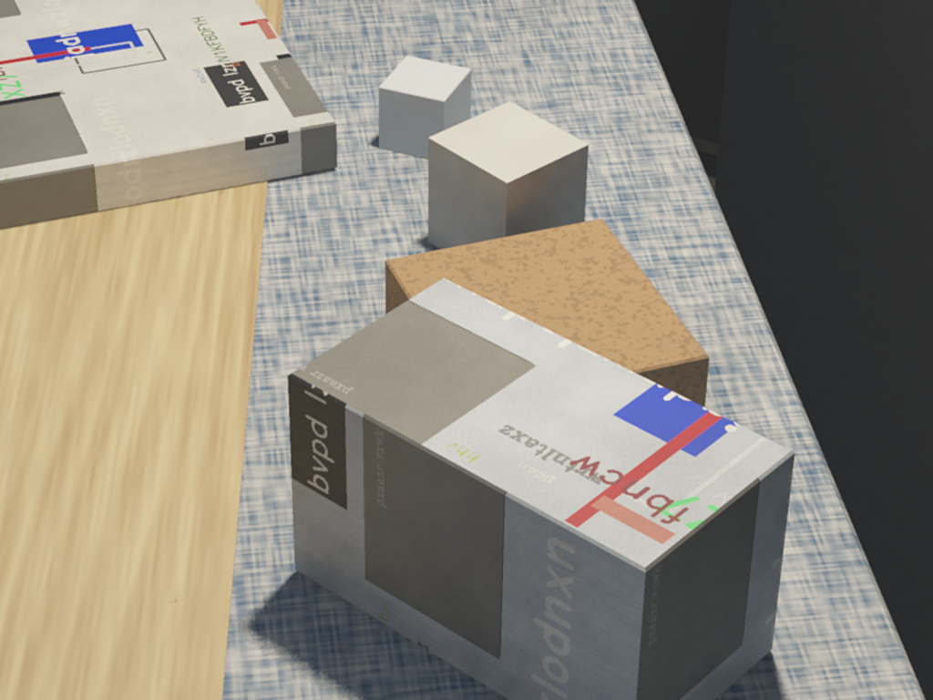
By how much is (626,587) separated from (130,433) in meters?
0.22

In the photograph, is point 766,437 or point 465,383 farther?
point 766,437

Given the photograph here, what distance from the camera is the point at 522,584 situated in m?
0.65

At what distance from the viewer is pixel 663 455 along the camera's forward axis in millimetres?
654

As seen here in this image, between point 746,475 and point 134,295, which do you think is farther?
point 134,295

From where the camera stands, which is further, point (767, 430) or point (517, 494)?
point (767, 430)

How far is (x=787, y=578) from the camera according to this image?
72.5 centimetres

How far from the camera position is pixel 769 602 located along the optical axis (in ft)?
2.24

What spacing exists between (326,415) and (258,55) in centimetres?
30.0

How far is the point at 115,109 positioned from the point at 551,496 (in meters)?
0.34

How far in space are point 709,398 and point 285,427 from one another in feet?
0.46

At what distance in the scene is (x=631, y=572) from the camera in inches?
24.36

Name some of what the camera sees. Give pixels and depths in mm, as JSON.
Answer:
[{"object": "box", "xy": [535, 507], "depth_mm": 635}]

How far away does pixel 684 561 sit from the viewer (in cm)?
63.0

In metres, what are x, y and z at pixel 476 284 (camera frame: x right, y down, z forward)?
(0.003, -0.022, 0.801)

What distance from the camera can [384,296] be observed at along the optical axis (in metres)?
0.84

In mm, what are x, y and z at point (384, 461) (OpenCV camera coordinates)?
(-23, 31, 670)

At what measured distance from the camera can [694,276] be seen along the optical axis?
0.86 metres
